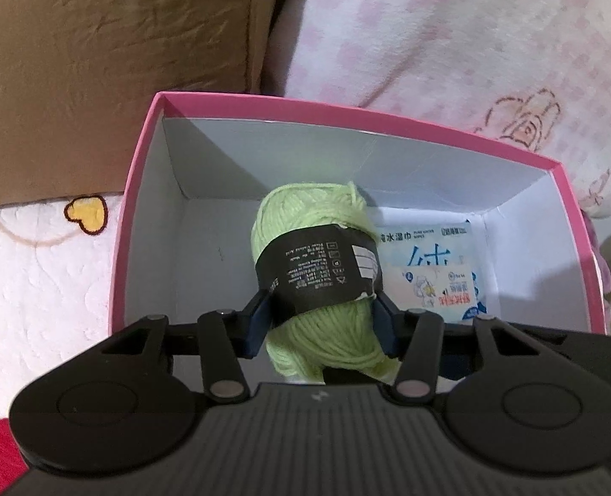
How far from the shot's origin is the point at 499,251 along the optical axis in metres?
0.256

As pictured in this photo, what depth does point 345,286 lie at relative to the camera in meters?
0.132

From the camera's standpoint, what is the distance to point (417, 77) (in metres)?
0.162

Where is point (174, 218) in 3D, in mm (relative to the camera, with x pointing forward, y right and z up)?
(189, -83, 18)

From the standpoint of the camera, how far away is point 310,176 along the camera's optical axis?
198mm

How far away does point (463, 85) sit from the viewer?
16.6 centimetres

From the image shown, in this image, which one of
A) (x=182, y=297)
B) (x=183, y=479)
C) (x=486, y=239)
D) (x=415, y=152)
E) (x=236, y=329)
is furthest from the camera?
(x=486, y=239)

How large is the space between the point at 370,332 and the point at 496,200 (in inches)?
7.78

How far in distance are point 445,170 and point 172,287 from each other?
7.57 inches

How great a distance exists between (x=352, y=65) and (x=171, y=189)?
0.128 m

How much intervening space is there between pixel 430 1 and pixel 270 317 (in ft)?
0.567

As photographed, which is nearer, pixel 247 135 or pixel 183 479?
pixel 183 479

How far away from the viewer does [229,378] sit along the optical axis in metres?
0.066

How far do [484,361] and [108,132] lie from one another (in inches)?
7.58

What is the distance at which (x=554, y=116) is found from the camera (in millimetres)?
191

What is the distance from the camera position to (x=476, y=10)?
117 mm

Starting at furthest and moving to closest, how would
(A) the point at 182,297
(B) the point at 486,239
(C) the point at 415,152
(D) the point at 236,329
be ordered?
(B) the point at 486,239
(A) the point at 182,297
(C) the point at 415,152
(D) the point at 236,329

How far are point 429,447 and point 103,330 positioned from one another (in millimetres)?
204

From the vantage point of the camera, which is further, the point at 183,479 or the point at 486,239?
the point at 486,239

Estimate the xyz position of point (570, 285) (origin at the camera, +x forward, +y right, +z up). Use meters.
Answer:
(0.177, 0.201, -0.034)

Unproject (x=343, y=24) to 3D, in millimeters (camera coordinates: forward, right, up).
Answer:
(138, 20, 119)

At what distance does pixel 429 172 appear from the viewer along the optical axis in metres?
0.197

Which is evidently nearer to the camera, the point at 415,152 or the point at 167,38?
the point at 167,38
